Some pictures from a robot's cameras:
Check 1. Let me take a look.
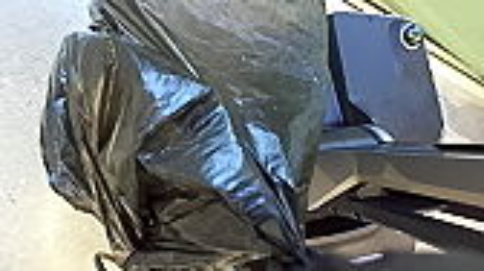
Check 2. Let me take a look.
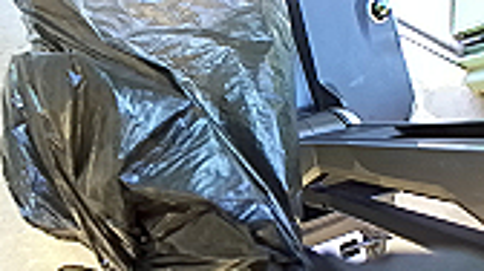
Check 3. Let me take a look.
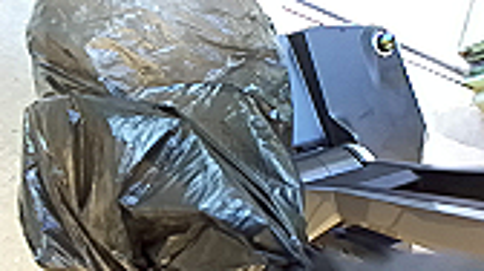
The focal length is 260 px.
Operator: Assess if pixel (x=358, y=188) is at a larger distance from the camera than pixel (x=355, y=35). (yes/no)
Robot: no
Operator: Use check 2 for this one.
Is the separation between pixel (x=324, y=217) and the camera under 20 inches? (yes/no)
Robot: yes
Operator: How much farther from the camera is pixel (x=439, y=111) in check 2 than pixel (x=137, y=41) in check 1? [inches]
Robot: 35.0
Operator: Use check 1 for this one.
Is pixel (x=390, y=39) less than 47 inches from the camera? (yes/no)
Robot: yes
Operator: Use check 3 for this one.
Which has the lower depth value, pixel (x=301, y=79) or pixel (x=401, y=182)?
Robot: pixel (x=401, y=182)
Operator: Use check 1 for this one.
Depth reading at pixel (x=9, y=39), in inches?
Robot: 23.4
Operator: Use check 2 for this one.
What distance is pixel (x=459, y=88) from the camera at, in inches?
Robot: 42.2
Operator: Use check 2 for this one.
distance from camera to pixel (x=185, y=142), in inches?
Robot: 5.1
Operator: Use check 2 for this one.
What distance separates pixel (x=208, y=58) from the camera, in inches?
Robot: 5.4
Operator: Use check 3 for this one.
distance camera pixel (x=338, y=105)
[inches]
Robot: 20.4
